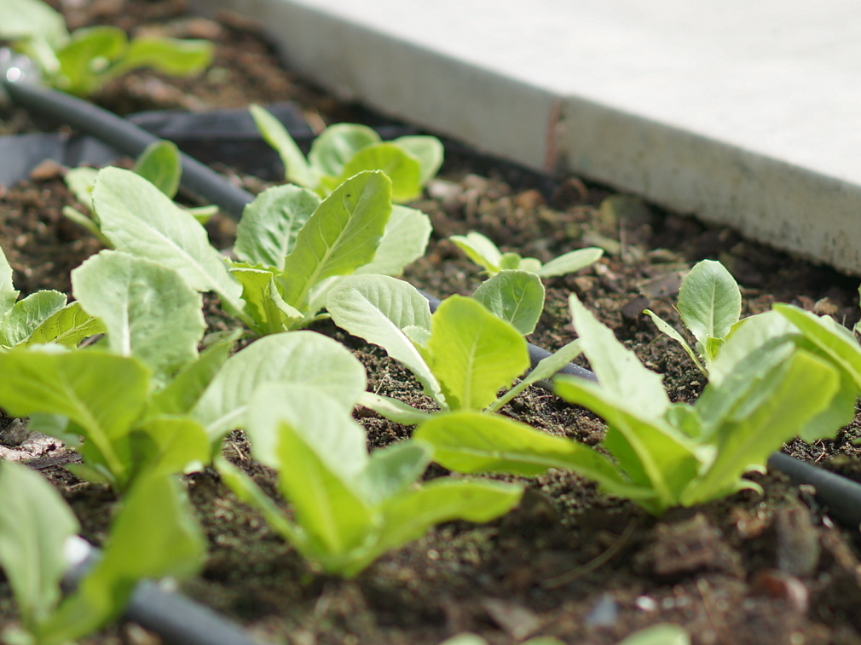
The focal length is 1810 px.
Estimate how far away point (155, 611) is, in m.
0.657
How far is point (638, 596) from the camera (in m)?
0.693
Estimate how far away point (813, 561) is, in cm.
70.6
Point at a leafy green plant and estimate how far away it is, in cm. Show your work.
Location: (650, 426)
Opposite edges: (417, 439), (829, 403)
Size in pixels = √((829 - 417)² + (439 - 403)²) = 414 px
Actual size ≈ 16.3 cm
Distance from the camera = focal length · actual size / size in pixels = 1810 · 16.3 / 414 = 71.3 cm
